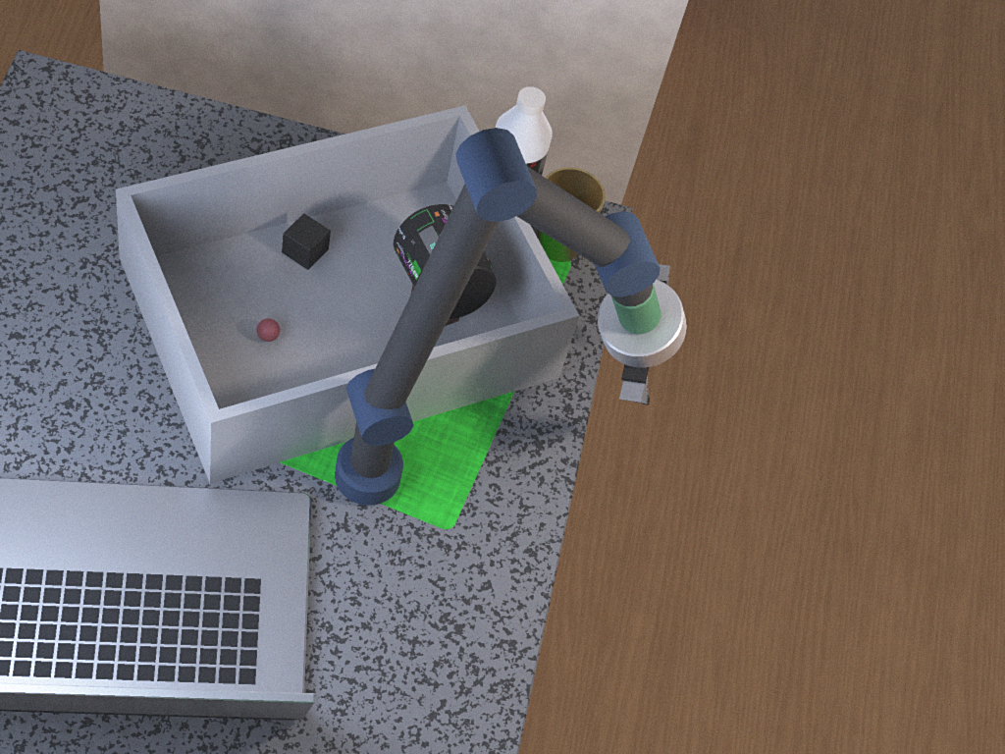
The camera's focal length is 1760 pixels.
what depth is the ball at 268,330 at Answer: Approximately 6.1 feet.
Any idea how far the ball at 268,330 is from the cube at 305,242? Answer: About 0.4 feet.
Determine whether the cube at 305,242 is narrower than 0.096 feet. Answer: no
